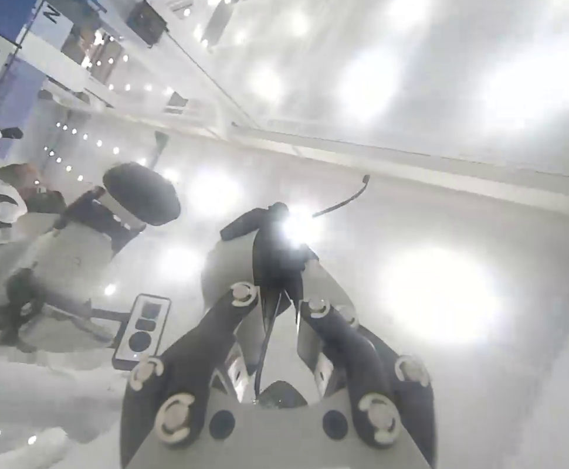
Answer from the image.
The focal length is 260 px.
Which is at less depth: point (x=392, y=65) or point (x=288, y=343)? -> Point (x=288, y=343).
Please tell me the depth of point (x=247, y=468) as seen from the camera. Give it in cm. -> Roughly 6 cm.
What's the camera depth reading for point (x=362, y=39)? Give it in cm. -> Roughly 306 cm.
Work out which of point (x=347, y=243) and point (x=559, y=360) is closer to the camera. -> Point (x=559, y=360).
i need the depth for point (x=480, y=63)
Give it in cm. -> Roughly 218 cm.
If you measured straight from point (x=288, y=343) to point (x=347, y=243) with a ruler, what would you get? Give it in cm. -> Roughly 105 cm.
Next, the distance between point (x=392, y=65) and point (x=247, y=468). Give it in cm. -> Roughly 333 cm.
